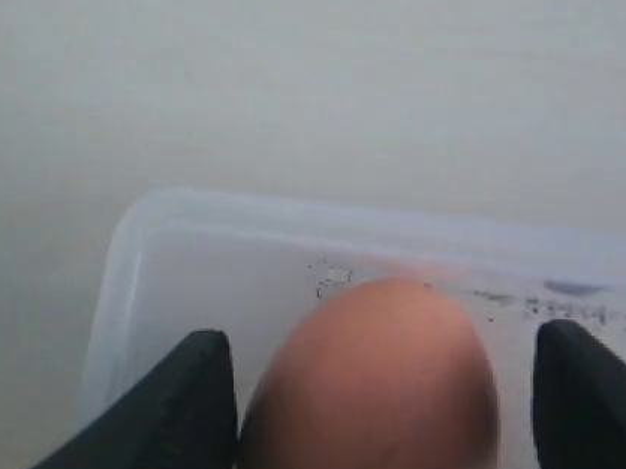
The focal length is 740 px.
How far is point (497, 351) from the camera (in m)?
0.149
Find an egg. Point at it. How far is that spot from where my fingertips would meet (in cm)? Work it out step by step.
Where the fingertips would meet: at (383, 383), depth: about 12.0 cm
Egg: at (369, 420), depth: about 10.2 cm
Forward = object depth - fingertip depth = 10.2 - 12.0 = -1.8 cm
Right of the fingertips: about -0.2 cm
Down from the fingertips: about 0.0 cm
Straight-line distance = sqrt(forward^2 + right^2 + down^2) = sqrt((-1.8)^2 + (-0.2)^2 + 0.0^2) = 1.8 cm
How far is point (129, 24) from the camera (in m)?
0.199
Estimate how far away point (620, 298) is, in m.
0.144
